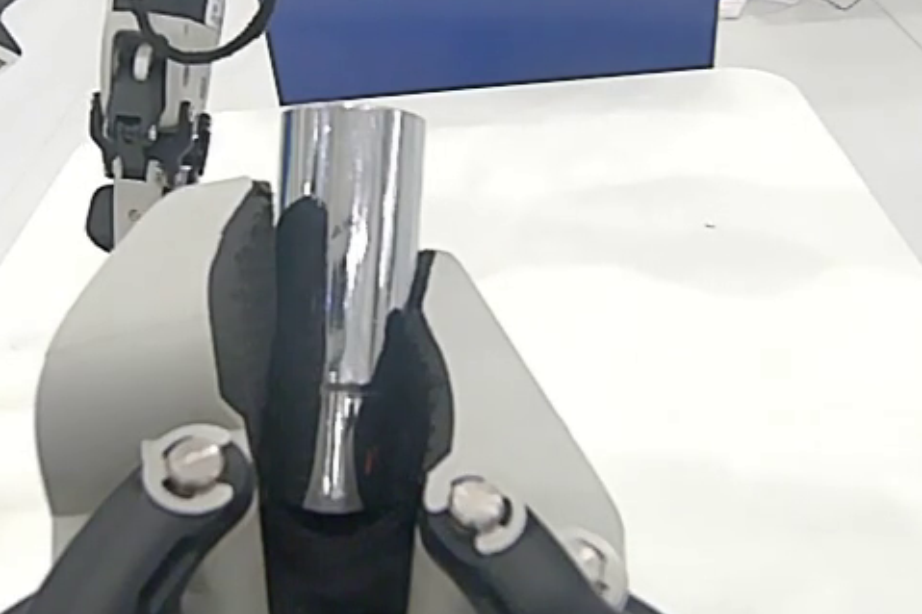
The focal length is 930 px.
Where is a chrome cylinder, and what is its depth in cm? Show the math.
Position in the image: (353, 160)
Endpoints: (337, 510), (355, 106)
Apparent span = √((355 - 337)² + (510 - 106)²) = 404 px
Physical span ≈ 5.5 cm
Depth = focal length × physical span / apparent span = 930 × 5.5 / 404 = 12.7 cm
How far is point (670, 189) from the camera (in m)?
0.622
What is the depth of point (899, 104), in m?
1.834
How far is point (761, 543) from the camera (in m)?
0.389
